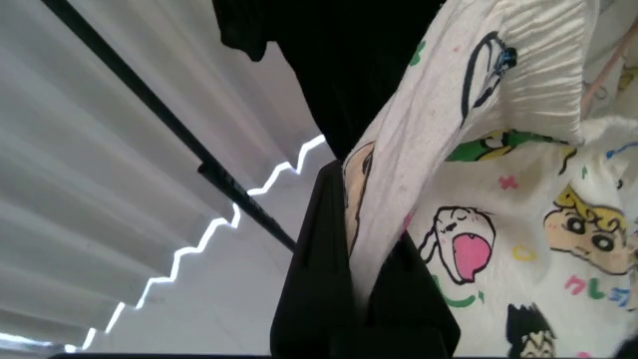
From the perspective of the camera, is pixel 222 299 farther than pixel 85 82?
Yes

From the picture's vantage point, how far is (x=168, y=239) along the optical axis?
141.4 cm

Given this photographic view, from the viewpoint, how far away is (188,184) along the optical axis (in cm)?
134.0

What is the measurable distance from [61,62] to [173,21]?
0.344m

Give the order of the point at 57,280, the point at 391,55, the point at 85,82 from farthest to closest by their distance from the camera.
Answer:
the point at 57,280 → the point at 85,82 → the point at 391,55

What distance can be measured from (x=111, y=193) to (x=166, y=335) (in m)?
0.582

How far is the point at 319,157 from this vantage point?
4.831 feet

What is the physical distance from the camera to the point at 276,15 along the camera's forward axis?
1.876 feet

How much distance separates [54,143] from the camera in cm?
100.4

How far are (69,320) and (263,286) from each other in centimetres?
80.8

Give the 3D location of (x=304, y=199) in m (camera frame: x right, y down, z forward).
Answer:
(-0.049, 0.077, 1.373)

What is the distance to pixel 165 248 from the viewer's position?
1428mm

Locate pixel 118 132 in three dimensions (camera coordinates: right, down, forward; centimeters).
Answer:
(-68.0, -17.1, 110.0)

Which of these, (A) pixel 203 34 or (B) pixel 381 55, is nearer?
(B) pixel 381 55

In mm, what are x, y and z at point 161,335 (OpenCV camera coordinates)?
(-601, 600, 1250)

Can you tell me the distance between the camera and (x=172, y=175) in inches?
50.48

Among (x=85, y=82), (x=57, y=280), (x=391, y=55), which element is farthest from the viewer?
(x=57, y=280)

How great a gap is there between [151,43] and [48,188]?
58.8 centimetres

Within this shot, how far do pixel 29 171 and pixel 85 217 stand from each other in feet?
0.786

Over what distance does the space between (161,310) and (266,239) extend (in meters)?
0.518

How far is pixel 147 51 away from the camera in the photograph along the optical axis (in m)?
1.024

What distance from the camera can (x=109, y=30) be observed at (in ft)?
3.096

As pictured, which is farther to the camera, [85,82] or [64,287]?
[64,287]
